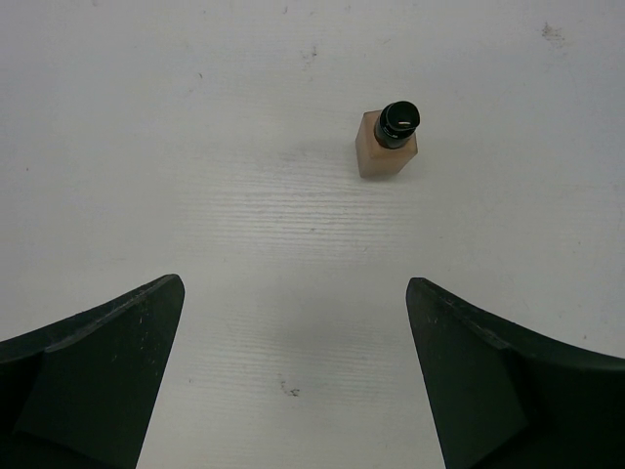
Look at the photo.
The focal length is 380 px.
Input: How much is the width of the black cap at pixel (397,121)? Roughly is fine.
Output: Around 2 centimetres.
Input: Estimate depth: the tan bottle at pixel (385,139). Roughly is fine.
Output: Around 23 centimetres.
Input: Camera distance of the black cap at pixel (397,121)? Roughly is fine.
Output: Around 21 centimetres.
